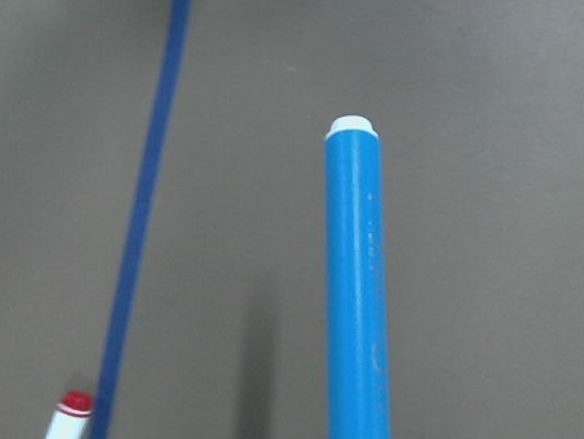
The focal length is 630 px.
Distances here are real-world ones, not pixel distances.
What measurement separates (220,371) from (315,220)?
0.288 feet

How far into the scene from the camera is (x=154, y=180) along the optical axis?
1.076 feet

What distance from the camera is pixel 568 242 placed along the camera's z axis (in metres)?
0.296

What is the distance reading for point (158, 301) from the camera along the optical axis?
0.320 m

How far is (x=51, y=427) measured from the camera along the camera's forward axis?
319 millimetres

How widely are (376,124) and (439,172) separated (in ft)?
0.129

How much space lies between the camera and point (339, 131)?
0.531 ft

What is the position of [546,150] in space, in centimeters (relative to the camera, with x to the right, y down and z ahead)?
(12.3, -3.3, 30.2)

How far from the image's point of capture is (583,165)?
29.9 cm

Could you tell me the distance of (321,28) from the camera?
32.4cm

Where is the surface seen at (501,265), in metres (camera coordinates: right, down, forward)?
(0.099, 0.022, 0.299)

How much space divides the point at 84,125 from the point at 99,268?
0.076m

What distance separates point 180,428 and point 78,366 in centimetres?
6.1

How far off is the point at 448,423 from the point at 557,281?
83mm

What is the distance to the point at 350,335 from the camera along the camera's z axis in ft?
0.491

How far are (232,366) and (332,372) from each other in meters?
0.166

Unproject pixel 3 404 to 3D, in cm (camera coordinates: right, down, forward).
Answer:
(-14.6, 9.3, 32.5)

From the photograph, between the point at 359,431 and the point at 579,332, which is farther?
the point at 579,332

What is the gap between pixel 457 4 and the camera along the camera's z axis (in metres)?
0.316

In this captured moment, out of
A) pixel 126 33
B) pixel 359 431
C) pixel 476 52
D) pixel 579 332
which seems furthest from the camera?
pixel 126 33

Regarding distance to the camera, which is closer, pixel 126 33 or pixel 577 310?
pixel 577 310

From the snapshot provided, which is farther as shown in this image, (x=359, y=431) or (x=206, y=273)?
(x=206, y=273)

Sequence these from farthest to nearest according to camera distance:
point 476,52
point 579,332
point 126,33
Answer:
point 126,33 → point 476,52 → point 579,332
